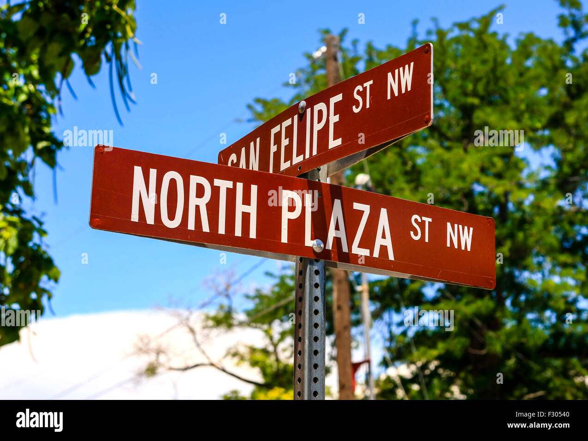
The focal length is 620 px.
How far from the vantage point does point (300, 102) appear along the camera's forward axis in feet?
9.27

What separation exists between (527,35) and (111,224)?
18080 mm

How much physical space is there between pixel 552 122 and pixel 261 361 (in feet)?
36.8

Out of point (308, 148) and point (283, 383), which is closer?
point (308, 148)

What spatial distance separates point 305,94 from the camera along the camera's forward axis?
60.0 ft

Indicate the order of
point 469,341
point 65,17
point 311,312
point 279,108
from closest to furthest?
1. point 311,312
2. point 65,17
3. point 469,341
4. point 279,108

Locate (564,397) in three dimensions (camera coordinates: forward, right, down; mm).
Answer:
(14645, 6431, 4202)

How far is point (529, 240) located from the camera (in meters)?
15.6

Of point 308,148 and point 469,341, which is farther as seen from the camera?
point 469,341

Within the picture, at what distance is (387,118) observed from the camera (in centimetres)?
250

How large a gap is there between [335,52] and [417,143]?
7.11 m

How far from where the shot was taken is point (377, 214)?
2.63m

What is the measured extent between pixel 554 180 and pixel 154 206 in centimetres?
1595

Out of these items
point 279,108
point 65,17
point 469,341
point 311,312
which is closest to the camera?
point 311,312

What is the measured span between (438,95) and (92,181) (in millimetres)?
17603

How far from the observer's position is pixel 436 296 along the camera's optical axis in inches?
671

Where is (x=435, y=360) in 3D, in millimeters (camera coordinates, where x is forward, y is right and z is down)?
(17195, 3951, 3906)

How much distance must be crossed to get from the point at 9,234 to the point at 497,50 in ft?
54.1

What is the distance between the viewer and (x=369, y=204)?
263cm

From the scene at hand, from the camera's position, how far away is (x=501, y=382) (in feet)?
49.7

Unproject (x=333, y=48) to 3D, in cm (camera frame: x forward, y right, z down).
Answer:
(1164, 74, -326)

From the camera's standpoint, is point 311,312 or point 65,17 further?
point 65,17
